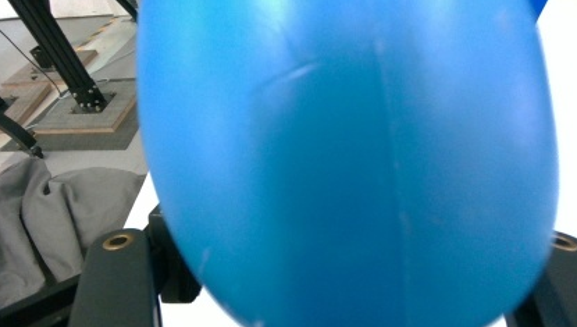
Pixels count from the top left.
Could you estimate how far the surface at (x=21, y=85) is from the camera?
Roughly 174 cm
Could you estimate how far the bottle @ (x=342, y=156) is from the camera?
Roughly 5 cm
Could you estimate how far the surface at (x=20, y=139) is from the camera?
Roughly 122 cm
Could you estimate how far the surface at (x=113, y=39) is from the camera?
Roughly 217 cm
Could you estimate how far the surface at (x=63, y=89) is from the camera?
Roughly 168 cm
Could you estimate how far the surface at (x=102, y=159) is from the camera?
Roughly 128 cm
